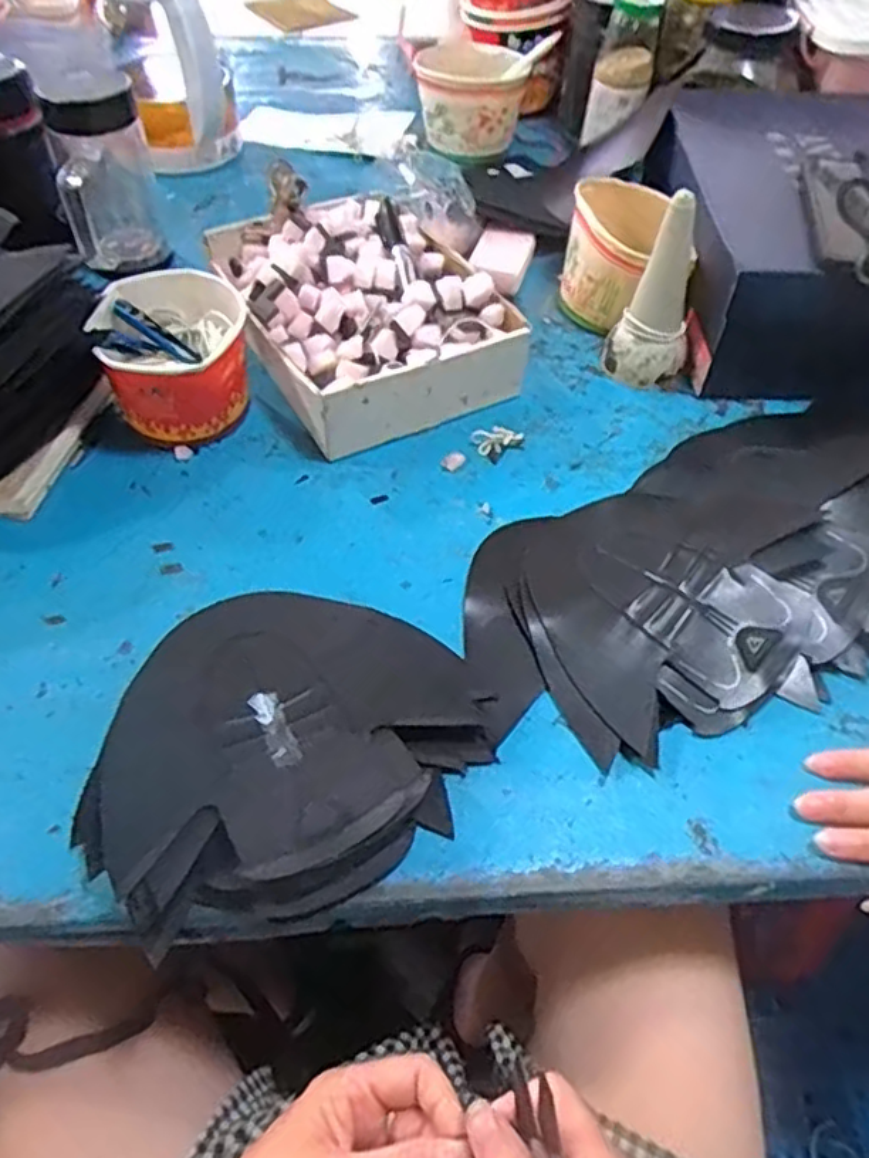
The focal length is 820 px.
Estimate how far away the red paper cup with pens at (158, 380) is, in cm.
60.9
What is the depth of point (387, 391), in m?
0.641
